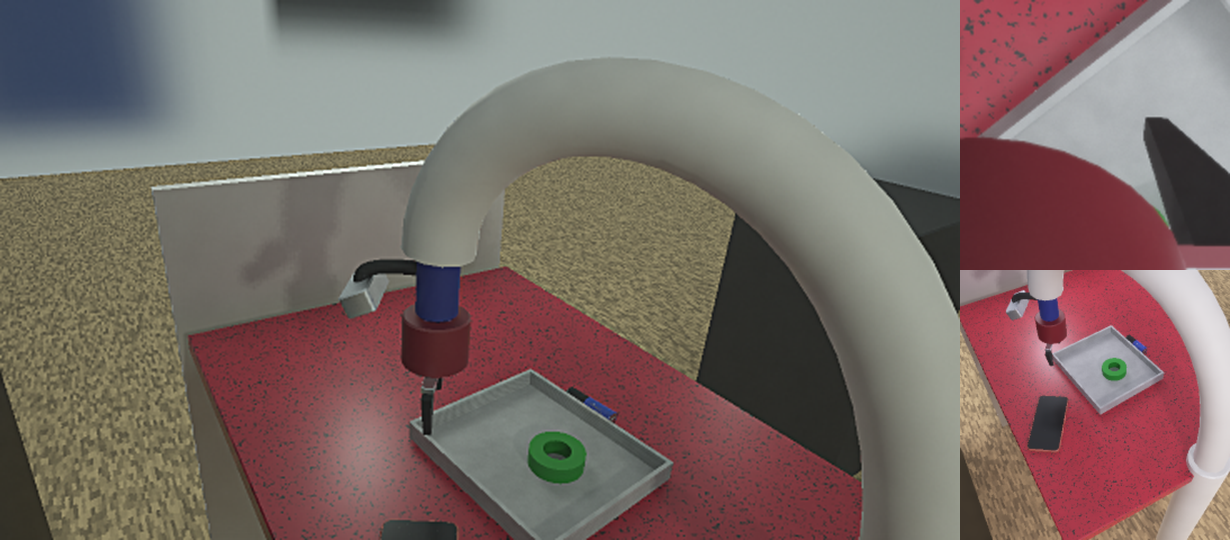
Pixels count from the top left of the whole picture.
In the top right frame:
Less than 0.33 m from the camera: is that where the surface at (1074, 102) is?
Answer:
yes
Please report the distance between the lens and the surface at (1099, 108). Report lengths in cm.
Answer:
approximately 23.0 cm
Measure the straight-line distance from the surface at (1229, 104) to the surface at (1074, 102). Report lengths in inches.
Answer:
approximately 3.3 in
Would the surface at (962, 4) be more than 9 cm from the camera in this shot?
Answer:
yes
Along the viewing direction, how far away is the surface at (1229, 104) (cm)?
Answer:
approximately 23.2 cm
